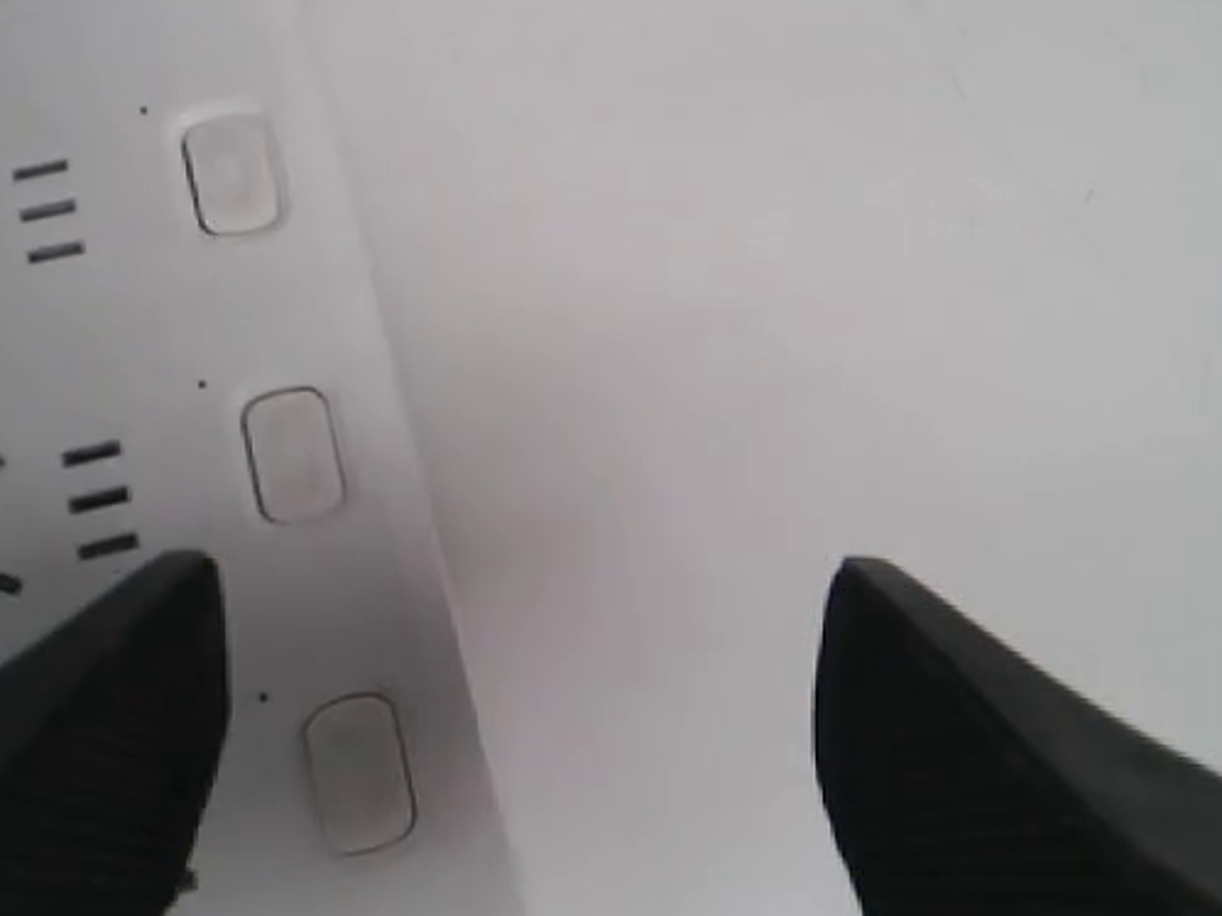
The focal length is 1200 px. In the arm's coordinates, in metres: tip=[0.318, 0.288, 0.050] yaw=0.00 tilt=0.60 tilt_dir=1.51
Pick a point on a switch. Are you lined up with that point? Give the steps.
Switch: at (353, 772)
Where the gripper would land, going straight down: (493, 689)
Offset right in the image ≈ -0.019 m
Offset up in the image ≈ -0.009 m
Image right, in the arm's axes = (cos(yaw), sin(yaw)) = (cos(0.00), sin(0.00)) = (1.000, 0.000)
Image up, in the arm's axes = (-sin(yaw), cos(yaw)) = (0.000, 1.000)
Move = offset right × image right + offset up × image up = -0.019 × (1.000, 0.000) + (-0.009) × (0.000, 1.000) = (-0.019, -0.009) m
Goal = tip + move = (0.318, 0.288) + (-0.019, -0.009) = (0.299, 0.279) m
Distance to move = √((-0.019)² + (-0.009)²) = 0.021 m
Lined up (within 0.02 m)? 0.021 ≥ 0.02, so no
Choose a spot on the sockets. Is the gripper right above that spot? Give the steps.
Sockets: at (33, 515)
Where the gripper would land, going straight down: (493, 689)
Offset right in the image ≈ -0.061 m
Offset up in the image ≈ 0.022 m
Image right, in the arm's axes = (cos(yaw), sin(yaw)) = (cos(0.00), sin(0.00)) = (1.000, 0.000)
Image up, in the arm's axes = (-sin(yaw), cos(yaw)) = (0.000, 1.000)
Move = offset right × image right + offset up × image up = -0.061 × (1.000, 0.000) + 0.022 × (0.000, 1.000) = (-0.061, 0.022) m
Goal = tip + move = (0.318, 0.288) + (-0.061, 0.022) = (0.257, 0.310) m
Distance to move = √((-0.061)² + 0.022²) = 0.065 m
Lined up (within 0.02 m)? 0.065 ≥ 0.02, so no
